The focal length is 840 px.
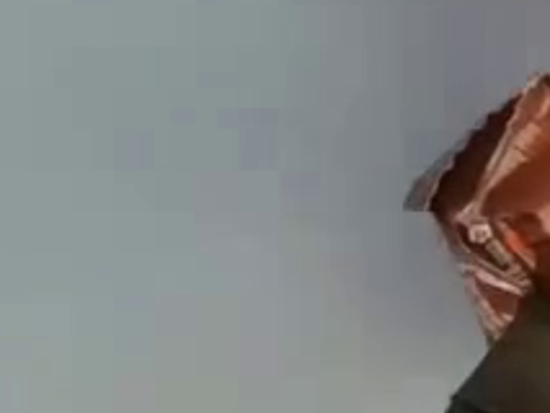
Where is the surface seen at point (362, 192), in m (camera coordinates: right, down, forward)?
(0.014, -0.002, 0.129)

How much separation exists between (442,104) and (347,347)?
0.143ft

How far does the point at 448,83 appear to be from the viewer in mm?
124

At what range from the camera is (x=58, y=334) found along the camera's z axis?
12.9 centimetres

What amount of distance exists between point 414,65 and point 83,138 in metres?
0.046

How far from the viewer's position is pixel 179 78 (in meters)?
0.117

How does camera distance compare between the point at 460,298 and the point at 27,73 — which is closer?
the point at 27,73

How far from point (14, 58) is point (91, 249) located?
28 millimetres

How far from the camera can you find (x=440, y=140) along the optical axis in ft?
0.418

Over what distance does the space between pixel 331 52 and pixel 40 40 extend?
0.036 metres

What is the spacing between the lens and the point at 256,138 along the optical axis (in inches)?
4.80

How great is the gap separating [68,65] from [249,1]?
24 mm

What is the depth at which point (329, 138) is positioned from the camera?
0.407 ft

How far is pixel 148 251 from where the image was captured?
126mm

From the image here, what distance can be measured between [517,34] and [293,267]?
4.9 centimetres

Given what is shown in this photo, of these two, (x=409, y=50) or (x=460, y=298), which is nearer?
(x=409, y=50)

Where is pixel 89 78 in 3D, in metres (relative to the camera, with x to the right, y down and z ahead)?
(-0.022, -0.016, 0.115)

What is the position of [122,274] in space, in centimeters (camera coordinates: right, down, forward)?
(-2.0, 1.0, 12.7)

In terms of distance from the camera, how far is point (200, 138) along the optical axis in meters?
0.121

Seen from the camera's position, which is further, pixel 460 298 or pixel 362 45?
pixel 460 298

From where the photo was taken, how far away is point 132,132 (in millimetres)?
119
